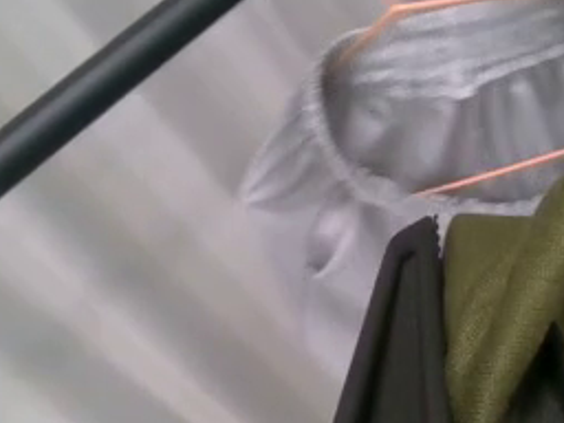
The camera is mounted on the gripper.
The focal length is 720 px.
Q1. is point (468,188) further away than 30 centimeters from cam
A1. Yes.

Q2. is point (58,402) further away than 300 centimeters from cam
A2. No.

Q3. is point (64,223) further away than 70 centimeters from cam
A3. Yes.

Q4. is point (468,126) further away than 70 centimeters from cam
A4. No.

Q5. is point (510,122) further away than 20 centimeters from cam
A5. Yes.

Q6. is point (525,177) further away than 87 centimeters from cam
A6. No.

